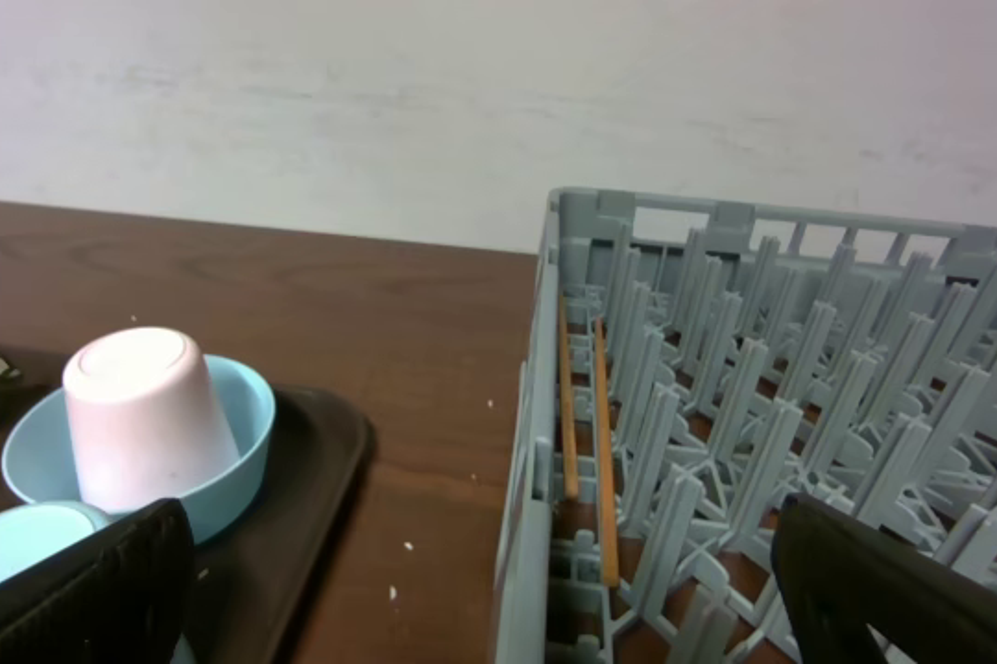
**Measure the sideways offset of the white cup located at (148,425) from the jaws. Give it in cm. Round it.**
14cm left.

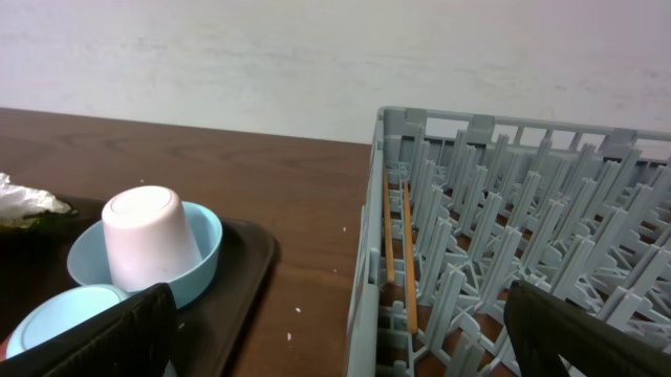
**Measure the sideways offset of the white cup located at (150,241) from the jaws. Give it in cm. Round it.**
14cm left.

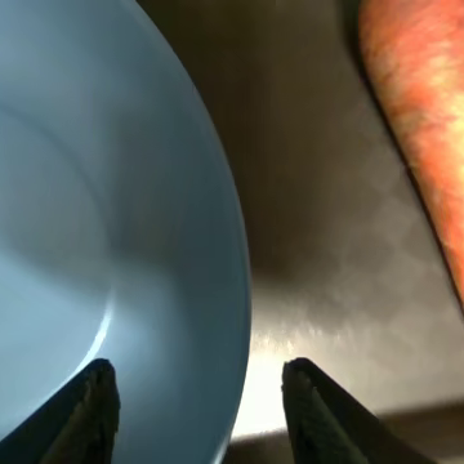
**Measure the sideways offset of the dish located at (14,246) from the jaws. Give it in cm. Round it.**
6cm left.

